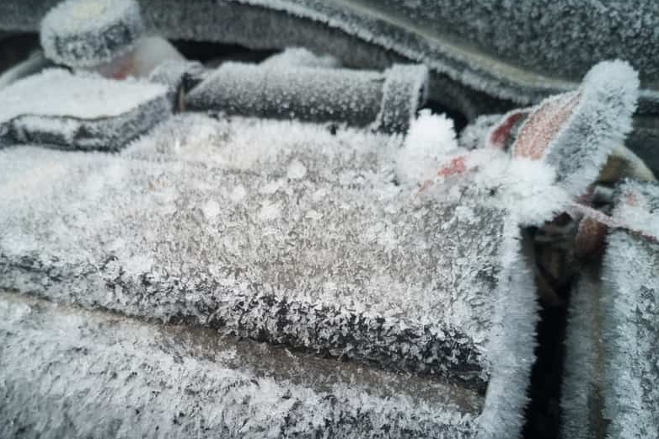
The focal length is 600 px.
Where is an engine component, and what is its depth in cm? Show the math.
Location: (314, 93)
Endpoints: (190, 90), (424, 97)
Apparent size = √((424 − 190)² + (97 − 90)²) = 234 px
Actual size ≈ 12.3 cm
Distance = focal length × actual size ÷ apparent size = 600 × 12.3 ÷ 234 = 31.5 cm
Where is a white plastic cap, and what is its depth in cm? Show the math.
Location: (91, 29)
Endpoints: (41, 43), (141, 14)
Apparent size = √((141 − 41)² + (43 − 14)²) = 104 px
Actual size ≈ 6.0 cm
Distance = focal length × actual size ÷ apparent size = 600 × 6.0 ÷ 104 = 34.6 cm
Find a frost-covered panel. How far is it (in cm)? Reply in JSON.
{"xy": [233, 254], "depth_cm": 22.5}
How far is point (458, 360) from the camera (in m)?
0.196
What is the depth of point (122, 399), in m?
0.223
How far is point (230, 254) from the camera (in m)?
0.225
